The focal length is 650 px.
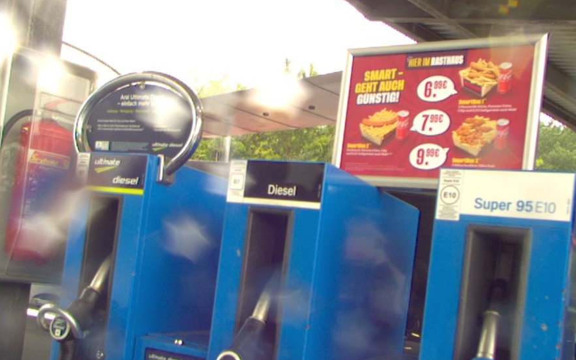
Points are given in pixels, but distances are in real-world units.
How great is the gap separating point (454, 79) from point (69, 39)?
1.23 m

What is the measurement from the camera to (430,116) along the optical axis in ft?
4.44

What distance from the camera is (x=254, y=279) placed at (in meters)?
1.82

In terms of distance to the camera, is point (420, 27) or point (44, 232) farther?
point (44, 232)

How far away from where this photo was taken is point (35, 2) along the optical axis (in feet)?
6.62

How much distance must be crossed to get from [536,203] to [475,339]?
110 centimetres

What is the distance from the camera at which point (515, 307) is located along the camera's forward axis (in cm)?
190

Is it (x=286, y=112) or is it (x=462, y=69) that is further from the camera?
(x=286, y=112)

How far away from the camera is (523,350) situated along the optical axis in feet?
7.27

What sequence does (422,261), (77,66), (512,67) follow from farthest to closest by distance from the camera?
(77,66) > (422,261) > (512,67)

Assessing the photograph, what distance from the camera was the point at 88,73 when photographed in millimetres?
1968

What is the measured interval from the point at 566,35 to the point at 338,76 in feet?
1.41

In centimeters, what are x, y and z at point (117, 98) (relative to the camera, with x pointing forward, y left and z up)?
(140, 37, 17)

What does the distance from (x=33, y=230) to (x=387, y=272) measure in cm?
94

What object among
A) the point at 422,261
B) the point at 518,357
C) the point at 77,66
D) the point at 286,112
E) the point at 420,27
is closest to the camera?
the point at 420,27

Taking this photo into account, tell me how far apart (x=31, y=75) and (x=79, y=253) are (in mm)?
524

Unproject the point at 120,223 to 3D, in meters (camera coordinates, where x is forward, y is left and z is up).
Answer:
(1.34, 0.35, -0.09)

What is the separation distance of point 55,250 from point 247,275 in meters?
0.56

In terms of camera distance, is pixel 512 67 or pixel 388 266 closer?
pixel 512 67

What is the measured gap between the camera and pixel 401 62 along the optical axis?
1522mm

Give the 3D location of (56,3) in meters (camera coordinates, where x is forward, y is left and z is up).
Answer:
(1.97, 0.71, 0.52)

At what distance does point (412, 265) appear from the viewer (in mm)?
1585

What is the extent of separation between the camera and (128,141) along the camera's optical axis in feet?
4.88
